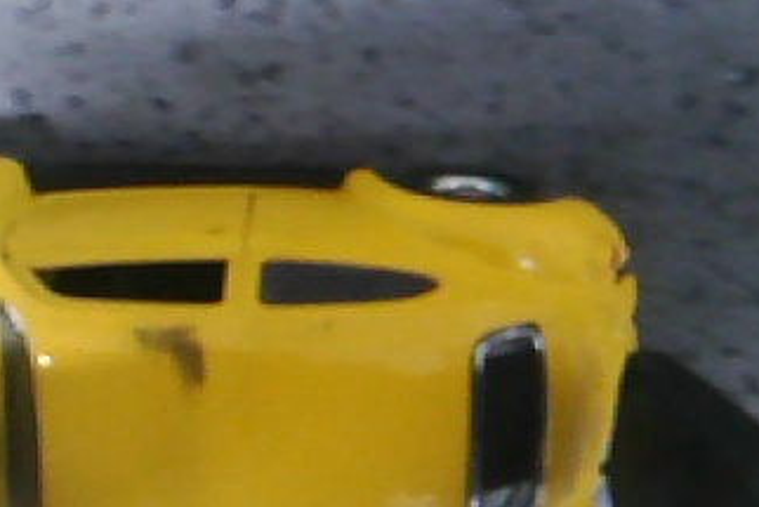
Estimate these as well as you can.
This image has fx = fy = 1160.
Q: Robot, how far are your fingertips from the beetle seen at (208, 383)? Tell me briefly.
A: The beetle seen at (208, 383) sits 15 mm from the gripper's fingertips.
